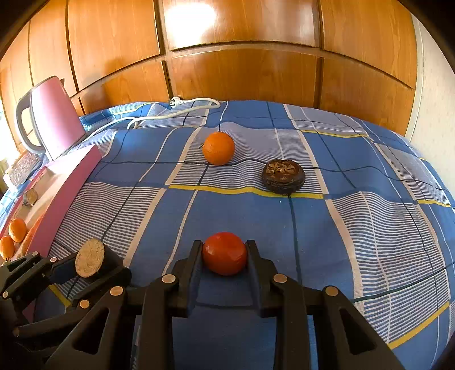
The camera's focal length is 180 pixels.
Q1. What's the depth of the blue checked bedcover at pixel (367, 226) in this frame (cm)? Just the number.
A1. 11.8

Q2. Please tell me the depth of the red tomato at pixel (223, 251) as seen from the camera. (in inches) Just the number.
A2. 4.1

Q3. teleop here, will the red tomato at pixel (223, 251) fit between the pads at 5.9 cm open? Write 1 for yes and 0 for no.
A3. 1

